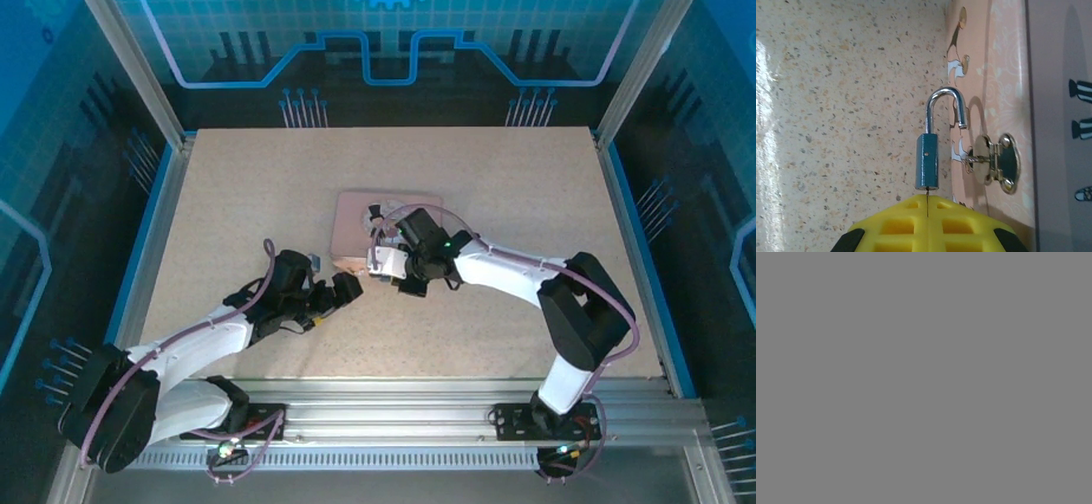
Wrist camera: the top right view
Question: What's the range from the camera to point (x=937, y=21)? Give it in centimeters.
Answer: ~15.6 centimeters

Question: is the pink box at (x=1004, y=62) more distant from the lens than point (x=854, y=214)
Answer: no

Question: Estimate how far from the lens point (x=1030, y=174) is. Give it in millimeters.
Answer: ~70 millimeters

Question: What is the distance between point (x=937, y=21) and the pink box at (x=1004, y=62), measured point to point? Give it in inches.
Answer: ~3.7 inches

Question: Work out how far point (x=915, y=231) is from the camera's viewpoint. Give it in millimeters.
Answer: ~63 millimeters

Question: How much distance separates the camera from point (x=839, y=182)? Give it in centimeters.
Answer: ~13.7 centimeters

